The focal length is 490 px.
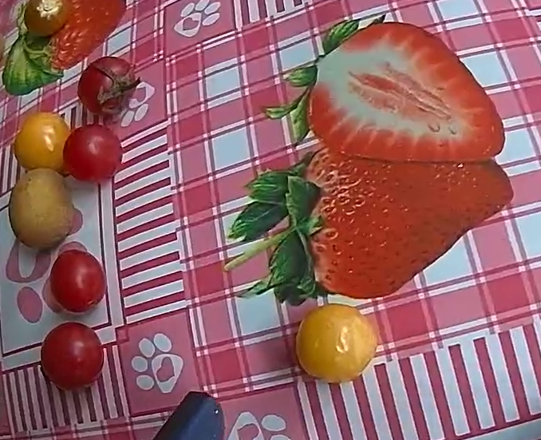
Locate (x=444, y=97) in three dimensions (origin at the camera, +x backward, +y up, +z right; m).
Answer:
(-0.133, 0.036, 0.049)

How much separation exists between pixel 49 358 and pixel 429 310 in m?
0.12

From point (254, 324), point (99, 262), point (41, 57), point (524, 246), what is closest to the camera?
point (524, 246)

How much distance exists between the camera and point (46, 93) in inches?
8.00

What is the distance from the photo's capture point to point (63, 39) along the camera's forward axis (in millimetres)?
212

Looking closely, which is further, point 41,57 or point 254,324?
point 41,57

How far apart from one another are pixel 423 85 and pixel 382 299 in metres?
0.06

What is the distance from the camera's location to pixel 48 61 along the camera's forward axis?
8.30 inches

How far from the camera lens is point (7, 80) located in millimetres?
223

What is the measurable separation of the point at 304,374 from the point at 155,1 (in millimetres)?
159

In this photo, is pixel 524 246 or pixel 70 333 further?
pixel 70 333

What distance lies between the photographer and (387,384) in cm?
11.8

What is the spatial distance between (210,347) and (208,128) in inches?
2.73

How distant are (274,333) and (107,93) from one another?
10.1 cm

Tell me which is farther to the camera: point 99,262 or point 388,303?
point 99,262

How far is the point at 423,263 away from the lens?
123 millimetres

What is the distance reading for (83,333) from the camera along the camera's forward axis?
5.77 inches

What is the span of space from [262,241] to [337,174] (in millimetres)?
29

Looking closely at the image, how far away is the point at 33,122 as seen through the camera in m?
0.17

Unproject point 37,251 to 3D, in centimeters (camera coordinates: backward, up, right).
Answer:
(-17.9, -1.0, -9.3)

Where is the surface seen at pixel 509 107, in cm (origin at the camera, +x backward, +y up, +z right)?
(-12.5, 3.3, 6.6)

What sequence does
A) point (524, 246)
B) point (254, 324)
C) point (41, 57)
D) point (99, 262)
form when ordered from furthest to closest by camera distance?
point (41, 57)
point (99, 262)
point (254, 324)
point (524, 246)

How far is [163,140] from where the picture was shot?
0.17 m
